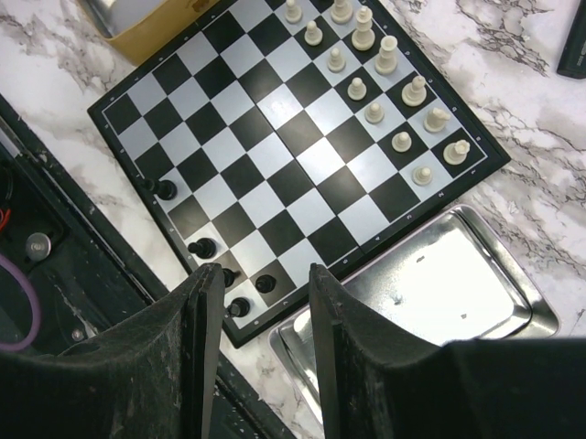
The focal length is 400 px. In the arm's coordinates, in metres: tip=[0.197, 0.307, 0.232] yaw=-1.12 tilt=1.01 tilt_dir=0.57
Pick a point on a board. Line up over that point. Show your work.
Board: at (232, 119)
Going straight down, the gripper lands at: (317, 271)
Offset right in the image: about -0.076 m
Offset up in the image: about 0.140 m
Image right, in the arm's axes = (cos(yaw), sin(yaw)) = (cos(-1.12), sin(-1.12)) = (0.436, -0.900)
Image up, in the arm's axes = (-sin(yaw), cos(yaw)) = (0.900, 0.436)
Move = offset right * image right + offset up * image up = -0.076 * (0.436, -0.900) + 0.140 * (0.900, 0.436) = (0.093, 0.129) m
Goal = tip + move = (0.197, 0.307) + (0.093, 0.129) = (0.290, 0.436) m
Length of the move = sqrt(0.093^2 + 0.129^2) = 0.159 m
Lined up before moving (within 0.02 m)? 0.159 >= 0.02, so no
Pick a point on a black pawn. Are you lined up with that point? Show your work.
Black pawn: at (202, 247)
Going straight down, the gripper lands at: (317, 271)
Offset right in the image: about -0.097 m
Offset up in the image: about 0.022 m
Image right, in the arm's axes = (cos(yaw), sin(yaw)) = (cos(-1.12), sin(-1.12)) = (0.436, -0.900)
Image up, in the arm's axes = (-sin(yaw), cos(yaw)) = (0.900, 0.436)
Move = offset right * image right + offset up * image up = -0.097 * (0.436, -0.900) + 0.022 * (0.900, 0.436) = (-0.022, 0.097) m
Goal = tip + move = (0.197, 0.307) + (-0.022, 0.097) = (0.175, 0.404) m
Length of the move = sqrt((-0.022)^2 + 0.097^2) = 0.099 m
Lined up (within 0.02 m)? 0.099 >= 0.02, so no
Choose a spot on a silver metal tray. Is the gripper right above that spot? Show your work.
Silver metal tray: at (447, 283)
Going straight down, the gripper lands at: (317, 271)
Offset right in the image: about 0.109 m
Offset up in the image: about -0.011 m
Image right, in the arm's axes = (cos(yaw), sin(yaw)) = (cos(-1.12), sin(-1.12)) = (0.436, -0.900)
Image up, in the arm's axes = (-sin(yaw), cos(yaw)) = (0.900, 0.436)
Move = offset right * image right + offset up * image up = 0.109 * (0.436, -0.900) + (-0.011) * (0.900, 0.436) = (0.038, -0.103) m
Goal = tip + move = (0.197, 0.307) + (0.038, -0.103) = (0.235, 0.204) m
Length of the move = sqrt(0.038^2 + (-0.103)^2) = 0.110 m
Lined up (within 0.02 m)? 0.110 >= 0.02, so no
